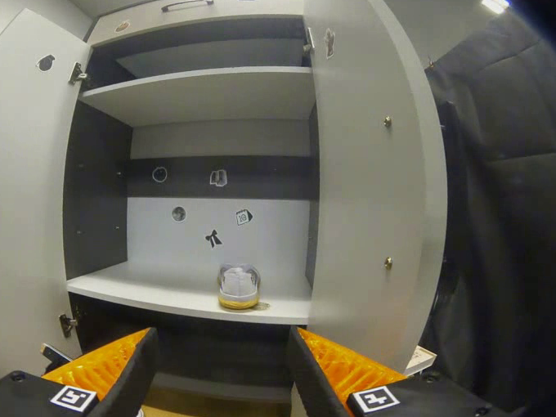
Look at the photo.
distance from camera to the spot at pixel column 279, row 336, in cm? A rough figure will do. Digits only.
60
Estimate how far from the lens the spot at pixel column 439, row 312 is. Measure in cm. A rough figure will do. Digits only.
87
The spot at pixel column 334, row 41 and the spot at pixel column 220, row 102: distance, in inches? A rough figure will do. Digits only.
14
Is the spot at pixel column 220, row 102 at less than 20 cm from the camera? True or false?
false
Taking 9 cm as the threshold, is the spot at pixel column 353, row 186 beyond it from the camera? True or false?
true
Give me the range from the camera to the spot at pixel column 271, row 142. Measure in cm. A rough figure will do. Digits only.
66
